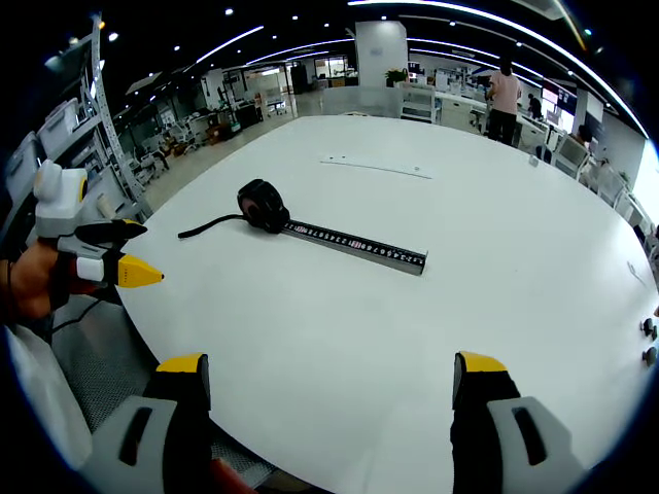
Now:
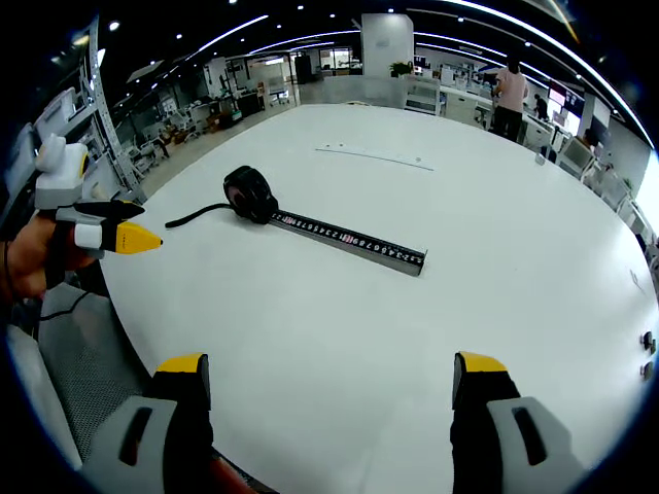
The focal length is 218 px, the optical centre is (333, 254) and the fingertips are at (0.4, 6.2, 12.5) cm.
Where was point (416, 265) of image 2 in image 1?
[418, 266]
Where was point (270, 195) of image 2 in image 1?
[282, 206]
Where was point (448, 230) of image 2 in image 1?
[446, 233]
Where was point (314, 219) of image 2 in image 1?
[324, 228]
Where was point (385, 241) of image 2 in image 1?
[390, 245]
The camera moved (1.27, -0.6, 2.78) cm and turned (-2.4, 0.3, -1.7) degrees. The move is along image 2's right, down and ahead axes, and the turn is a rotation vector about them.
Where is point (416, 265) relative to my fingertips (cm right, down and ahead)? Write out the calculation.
In image 1: (418, 266)
Lens distortion: small
With the camera's turn undone = (418, 266) rotated by (2.4, -0.3, 1.7) degrees = (416, 259)
Parallax in y = 259 - 265 = -6 px, too small to triangulate
Depth ≈ 24.6 cm
Right of the camera ≈ 9.8 cm
Down from the camera ≈ 1.3 cm
From the fingertips = (right, down, depth) - fingertips = (9.8, 1.3, 24.6) - (0.4, 6.2, 12.5) = (9.4, -4.9, 12.1) cm
Would the fingertips close on that exact spot? no
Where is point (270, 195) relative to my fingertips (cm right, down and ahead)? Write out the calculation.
In image 1: (282, 206)
Lens distortion: too large to triangulate
Depth ≈ 32.1 cm
Right of the camera ≈ -9.9 cm
Down from the camera ≈ -9.3 cm
From the fingertips = (right, down, depth) - fingertips = (-9.9, -9.3, 32.1) - (0.4, 6.2, 12.5) = (-10.3, -15.5, 19.6) cm
Would the fingertips close on that exact spot? no
